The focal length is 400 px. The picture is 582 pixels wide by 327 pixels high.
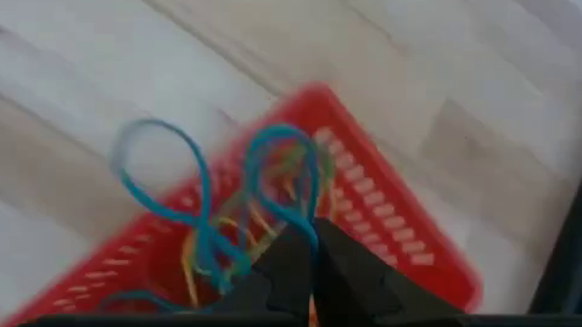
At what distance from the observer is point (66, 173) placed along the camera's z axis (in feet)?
0.590

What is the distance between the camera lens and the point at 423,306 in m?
0.062

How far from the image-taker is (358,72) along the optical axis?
0.754 ft

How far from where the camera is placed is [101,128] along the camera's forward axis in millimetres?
187

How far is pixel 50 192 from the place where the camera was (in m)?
0.177

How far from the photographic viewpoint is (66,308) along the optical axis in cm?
17.1

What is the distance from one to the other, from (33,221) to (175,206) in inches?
2.51

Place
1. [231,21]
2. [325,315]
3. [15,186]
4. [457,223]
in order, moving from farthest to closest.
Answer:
[457,223]
[231,21]
[15,186]
[325,315]

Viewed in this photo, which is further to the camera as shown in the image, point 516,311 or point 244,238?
point 516,311

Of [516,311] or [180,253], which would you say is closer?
[180,253]

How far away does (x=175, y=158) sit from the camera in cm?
19.5

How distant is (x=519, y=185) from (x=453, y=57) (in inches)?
3.49

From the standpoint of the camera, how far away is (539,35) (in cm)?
27.1

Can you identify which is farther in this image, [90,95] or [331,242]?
[90,95]

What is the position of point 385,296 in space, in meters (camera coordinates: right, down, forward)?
(0.015, 0.022, 0.065)

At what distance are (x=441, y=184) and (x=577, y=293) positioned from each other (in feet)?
0.321

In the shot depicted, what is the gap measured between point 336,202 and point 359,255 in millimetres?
121

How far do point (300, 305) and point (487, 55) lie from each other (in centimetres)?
24.8

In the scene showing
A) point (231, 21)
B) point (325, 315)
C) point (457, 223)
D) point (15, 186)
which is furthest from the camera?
point (457, 223)

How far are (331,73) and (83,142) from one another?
13.5cm

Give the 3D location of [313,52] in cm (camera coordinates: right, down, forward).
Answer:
(1.2, -6.2, 22.3)

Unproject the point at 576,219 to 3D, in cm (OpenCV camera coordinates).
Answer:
(17.6, 3.5, 25.2)

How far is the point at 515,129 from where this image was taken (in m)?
0.255
